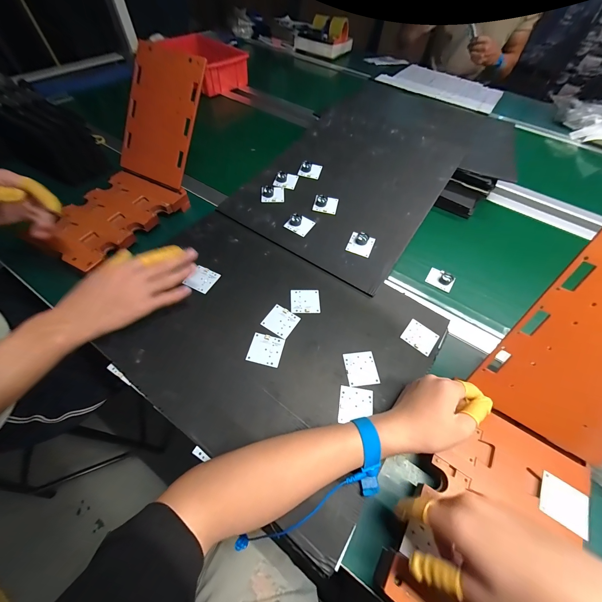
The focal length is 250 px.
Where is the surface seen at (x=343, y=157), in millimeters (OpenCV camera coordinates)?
(98, -329, 579)

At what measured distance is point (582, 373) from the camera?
0.283 m

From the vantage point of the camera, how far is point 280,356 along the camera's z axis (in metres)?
0.367

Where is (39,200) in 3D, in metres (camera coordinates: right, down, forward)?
(-0.336, -0.128, 0.324)

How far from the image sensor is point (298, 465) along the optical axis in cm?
25.4

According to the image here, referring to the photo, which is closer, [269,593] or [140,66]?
[269,593]

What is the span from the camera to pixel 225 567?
0.392 metres

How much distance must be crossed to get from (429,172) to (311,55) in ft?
3.178

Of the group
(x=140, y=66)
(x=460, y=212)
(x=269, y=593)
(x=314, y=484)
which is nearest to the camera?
(x=314, y=484)

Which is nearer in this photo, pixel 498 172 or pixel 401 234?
pixel 401 234

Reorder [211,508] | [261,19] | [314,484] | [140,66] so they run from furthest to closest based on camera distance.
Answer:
1. [261,19]
2. [140,66]
3. [314,484]
4. [211,508]

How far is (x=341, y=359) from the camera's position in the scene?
14.49 inches

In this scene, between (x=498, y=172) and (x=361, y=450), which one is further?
(x=498, y=172)

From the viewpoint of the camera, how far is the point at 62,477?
743mm

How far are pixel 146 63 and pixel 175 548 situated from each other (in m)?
0.705

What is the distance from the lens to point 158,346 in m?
0.362

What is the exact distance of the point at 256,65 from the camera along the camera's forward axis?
1.204m

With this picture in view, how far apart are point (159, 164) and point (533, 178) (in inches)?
53.24

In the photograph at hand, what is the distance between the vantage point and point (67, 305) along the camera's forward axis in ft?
0.980

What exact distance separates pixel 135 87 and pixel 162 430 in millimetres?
967

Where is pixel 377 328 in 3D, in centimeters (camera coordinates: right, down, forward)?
(12.0, 4.3, 39.8)

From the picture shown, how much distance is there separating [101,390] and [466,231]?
851 mm

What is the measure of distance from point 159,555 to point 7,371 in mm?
226
